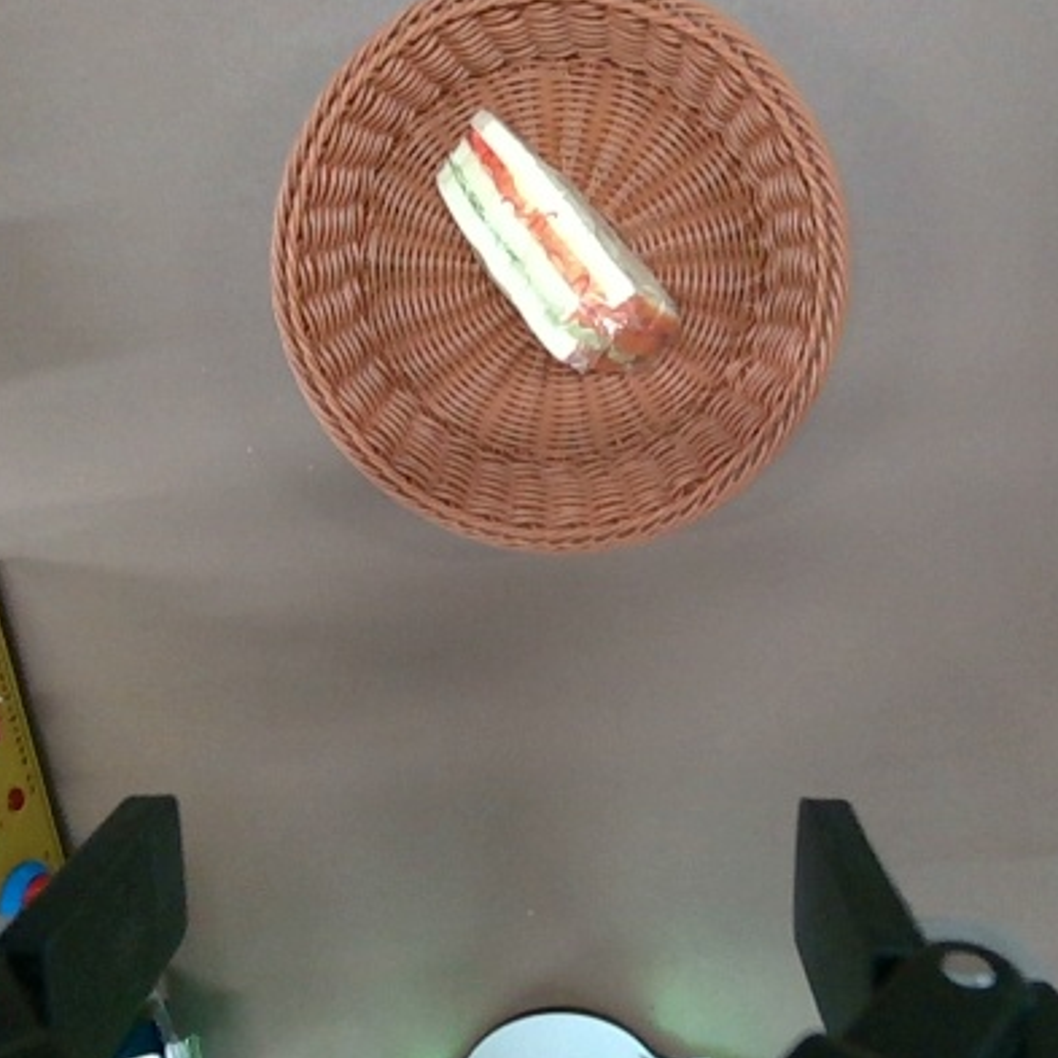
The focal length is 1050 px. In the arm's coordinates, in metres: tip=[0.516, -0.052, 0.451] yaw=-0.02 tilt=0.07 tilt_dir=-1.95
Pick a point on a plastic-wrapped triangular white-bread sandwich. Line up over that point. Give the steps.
Plastic-wrapped triangular white-bread sandwich: at (596, 305)
Spot straight below the gripper: (568, 392)
Offset right in the picture ~ 0.016 m
Offset up in the picture ~ 0.056 m
Picture right, in the arm's axes = (cos(yaw), sin(yaw)) = (cos(-0.02), sin(-0.02)) = (1.000, -0.020)
Picture up, in the arm's axes = (-sin(yaw), cos(yaw)) = (0.020, 1.000)
Move = offset right * picture right + offset up * picture up = 0.016 * (1.000, -0.020) + 0.056 * (0.020, 1.000) = (0.017, 0.056) m
Target = tip + move = (0.516, -0.052) + (0.017, 0.056) = (0.533, 0.004) m
Distance to move = sqrt(0.017**2 + 0.056**2) = 0.059 m
Lined up already (within 0.02 m)? 0.059 >= 0.02, so no
